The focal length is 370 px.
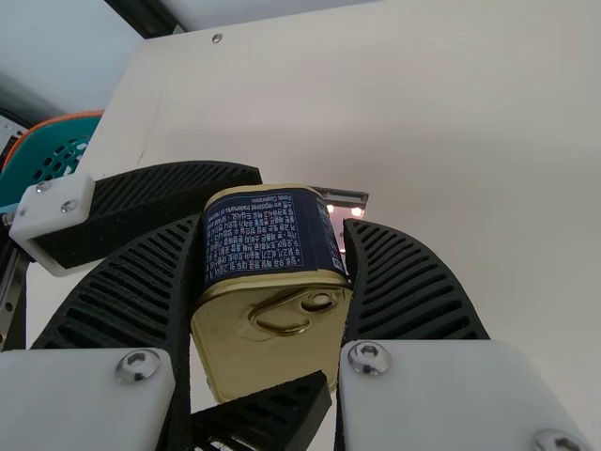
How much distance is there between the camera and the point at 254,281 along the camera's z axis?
100mm

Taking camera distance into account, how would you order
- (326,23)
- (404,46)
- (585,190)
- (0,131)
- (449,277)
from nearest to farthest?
(449,277)
(585,190)
(404,46)
(326,23)
(0,131)

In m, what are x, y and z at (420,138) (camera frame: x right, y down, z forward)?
(0.091, -0.066, 0.282)

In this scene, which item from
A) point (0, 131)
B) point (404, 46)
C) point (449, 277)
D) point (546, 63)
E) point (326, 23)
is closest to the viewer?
point (449, 277)

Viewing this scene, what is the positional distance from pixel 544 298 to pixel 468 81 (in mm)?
167

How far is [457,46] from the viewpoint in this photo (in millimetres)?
294

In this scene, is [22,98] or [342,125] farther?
[22,98]

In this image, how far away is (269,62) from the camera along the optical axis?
39.4 cm

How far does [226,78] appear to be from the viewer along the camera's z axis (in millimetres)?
418

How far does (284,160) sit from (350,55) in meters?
0.117

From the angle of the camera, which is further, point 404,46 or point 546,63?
point 404,46

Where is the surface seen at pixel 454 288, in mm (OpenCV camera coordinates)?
(36, 15, 87)

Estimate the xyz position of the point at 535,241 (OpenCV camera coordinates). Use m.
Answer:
(0.143, 0.010, 0.223)

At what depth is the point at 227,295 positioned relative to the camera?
0.099 meters

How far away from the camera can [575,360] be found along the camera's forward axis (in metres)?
0.196

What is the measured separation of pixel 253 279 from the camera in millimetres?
100

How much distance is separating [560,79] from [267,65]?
26.8 centimetres

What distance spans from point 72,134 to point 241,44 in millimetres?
439

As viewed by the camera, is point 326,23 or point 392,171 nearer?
point 392,171

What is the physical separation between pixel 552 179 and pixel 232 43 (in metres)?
0.368

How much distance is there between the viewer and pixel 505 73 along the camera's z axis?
10.54 inches

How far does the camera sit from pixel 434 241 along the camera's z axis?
0.251 meters

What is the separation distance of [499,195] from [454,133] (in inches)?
2.30
